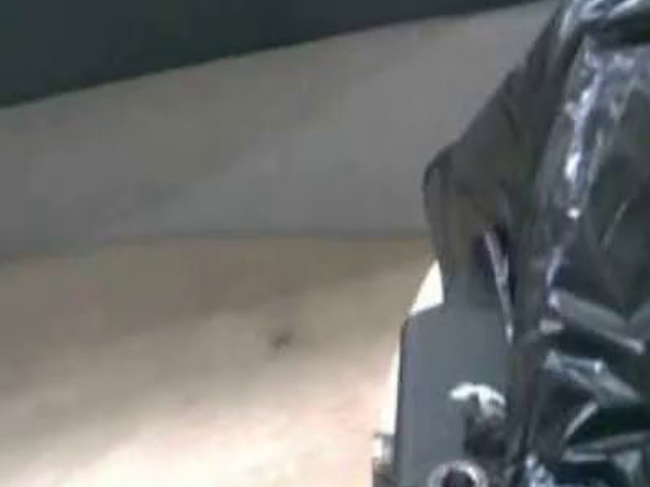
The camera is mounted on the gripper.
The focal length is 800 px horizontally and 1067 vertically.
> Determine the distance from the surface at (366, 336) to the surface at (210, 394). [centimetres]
~13.0 cm
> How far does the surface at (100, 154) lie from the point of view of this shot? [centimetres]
~67.9 cm
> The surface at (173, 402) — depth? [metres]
~0.649 m
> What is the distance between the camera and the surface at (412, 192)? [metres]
~0.670 m
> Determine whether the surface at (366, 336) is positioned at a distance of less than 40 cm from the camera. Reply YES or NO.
NO
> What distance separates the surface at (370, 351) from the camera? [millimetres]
~645 mm
